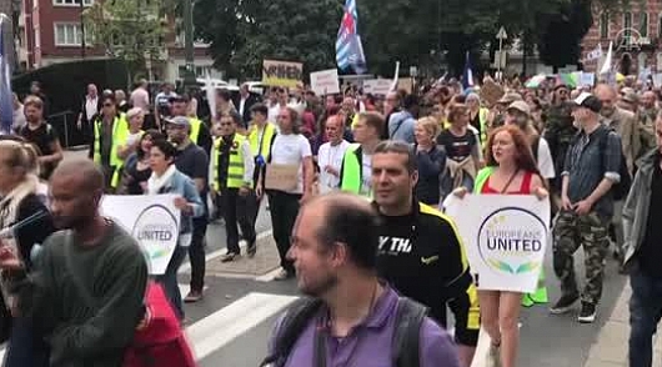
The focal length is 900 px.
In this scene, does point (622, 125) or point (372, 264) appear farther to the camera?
point (622, 125)

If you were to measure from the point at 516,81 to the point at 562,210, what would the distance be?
69.5 feet

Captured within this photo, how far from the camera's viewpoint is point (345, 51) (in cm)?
1993

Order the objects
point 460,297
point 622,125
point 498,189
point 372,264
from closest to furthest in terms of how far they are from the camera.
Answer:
point 372,264 → point 460,297 → point 498,189 → point 622,125

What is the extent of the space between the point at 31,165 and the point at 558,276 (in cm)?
479

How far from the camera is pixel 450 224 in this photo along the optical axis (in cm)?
397

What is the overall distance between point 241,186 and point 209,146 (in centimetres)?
291

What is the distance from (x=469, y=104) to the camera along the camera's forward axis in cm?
1215

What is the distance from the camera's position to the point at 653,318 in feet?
17.3

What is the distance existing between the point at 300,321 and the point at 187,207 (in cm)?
483

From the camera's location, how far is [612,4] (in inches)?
2195

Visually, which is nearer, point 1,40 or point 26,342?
point 26,342

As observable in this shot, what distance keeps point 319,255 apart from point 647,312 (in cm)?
346

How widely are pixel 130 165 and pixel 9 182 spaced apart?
3.53m

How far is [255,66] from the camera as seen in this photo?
42667 mm

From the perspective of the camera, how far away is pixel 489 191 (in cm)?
595

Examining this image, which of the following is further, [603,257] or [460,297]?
[603,257]

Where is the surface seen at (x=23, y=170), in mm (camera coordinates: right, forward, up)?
(-1614, 4742, 69)

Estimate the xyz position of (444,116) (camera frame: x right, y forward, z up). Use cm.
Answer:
(154, 1225, 91)

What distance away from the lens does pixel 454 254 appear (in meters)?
3.97

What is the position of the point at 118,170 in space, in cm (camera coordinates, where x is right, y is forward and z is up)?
(-247, 1049, 15)

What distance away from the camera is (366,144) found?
7.31m

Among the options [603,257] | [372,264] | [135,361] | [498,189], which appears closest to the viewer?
[372,264]
